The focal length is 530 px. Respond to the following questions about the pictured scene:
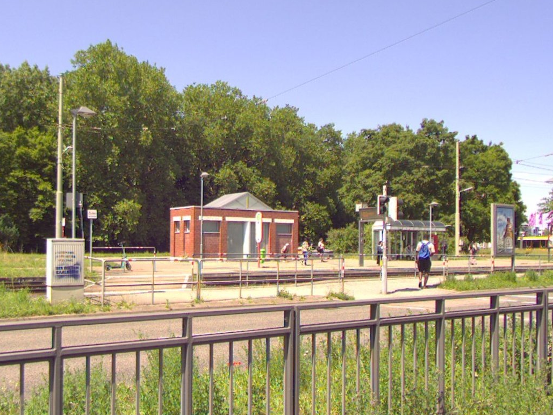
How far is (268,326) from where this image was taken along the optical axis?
9568 millimetres

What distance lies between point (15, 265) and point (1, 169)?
3547cm

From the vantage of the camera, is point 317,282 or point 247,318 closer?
point 247,318

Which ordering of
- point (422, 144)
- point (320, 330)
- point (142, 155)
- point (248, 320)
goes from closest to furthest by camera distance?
point (320, 330), point (248, 320), point (142, 155), point (422, 144)

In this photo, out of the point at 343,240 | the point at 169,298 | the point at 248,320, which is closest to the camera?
the point at 248,320

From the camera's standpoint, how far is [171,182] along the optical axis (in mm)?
69067

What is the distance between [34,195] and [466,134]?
6206cm

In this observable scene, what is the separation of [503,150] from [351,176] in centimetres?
2938

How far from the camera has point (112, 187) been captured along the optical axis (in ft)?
172

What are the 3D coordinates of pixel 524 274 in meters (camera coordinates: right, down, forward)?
(9.38, 2.54, 22.23)

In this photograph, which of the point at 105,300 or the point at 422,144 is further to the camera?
the point at 422,144

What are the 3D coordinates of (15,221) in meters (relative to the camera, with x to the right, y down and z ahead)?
(-24.85, 1.22, 47.26)

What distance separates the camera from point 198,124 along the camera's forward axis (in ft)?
219

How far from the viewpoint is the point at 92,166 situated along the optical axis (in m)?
52.0

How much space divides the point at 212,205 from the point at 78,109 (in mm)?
20540

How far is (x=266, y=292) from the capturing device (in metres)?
14.3

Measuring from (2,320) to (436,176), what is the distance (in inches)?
2382

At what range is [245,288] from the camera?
15.1 m

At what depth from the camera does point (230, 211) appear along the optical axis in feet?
112

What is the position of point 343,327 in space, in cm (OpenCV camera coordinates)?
(113, 201, 942)

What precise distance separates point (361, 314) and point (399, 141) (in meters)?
55.6

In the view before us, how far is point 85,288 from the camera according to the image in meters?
13.5

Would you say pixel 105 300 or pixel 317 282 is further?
pixel 317 282
